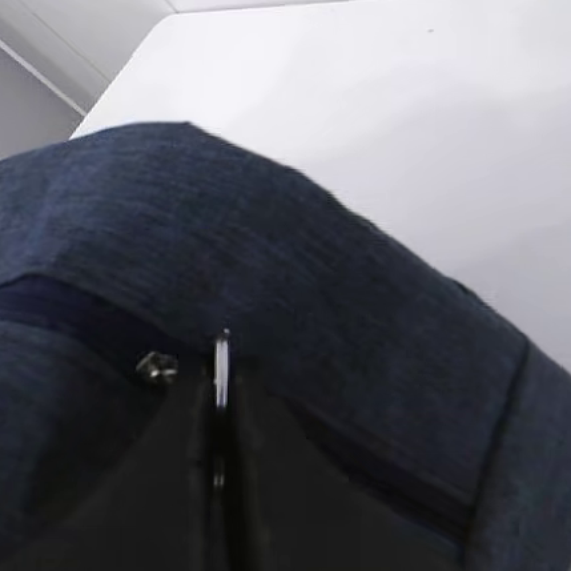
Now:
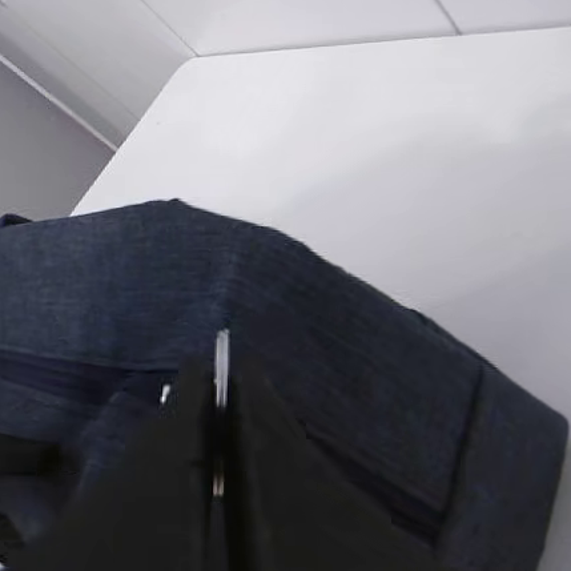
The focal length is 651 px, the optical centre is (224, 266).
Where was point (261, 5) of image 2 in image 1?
out of view
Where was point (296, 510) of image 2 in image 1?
on the gripper
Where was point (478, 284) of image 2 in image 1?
[493, 256]
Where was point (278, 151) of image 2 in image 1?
[267, 113]
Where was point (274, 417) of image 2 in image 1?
on the gripper
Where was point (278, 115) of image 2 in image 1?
[266, 76]
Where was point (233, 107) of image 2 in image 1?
[216, 67]
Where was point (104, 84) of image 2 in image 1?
[75, 44]
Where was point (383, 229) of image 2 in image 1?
[385, 197]
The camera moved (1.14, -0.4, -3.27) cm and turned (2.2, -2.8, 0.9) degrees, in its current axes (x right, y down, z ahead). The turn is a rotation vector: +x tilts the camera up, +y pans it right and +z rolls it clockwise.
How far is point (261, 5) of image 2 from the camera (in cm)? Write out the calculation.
Same point in image 1: out of view, so can't triangulate
Depth: about 60.4 cm
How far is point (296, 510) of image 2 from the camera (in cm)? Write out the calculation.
Same point in image 1: it moves with the camera, so can't triangulate
Depth: about 7.3 cm
